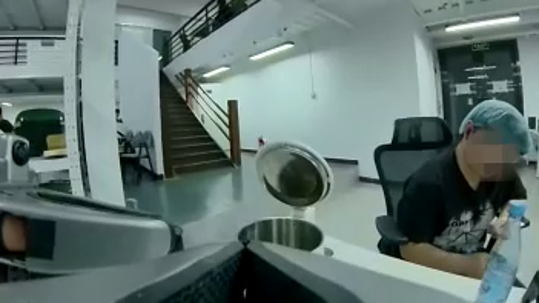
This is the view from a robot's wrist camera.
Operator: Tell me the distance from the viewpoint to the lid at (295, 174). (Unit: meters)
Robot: It's about 0.354 meters away.
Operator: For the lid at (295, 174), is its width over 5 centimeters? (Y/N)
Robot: Y
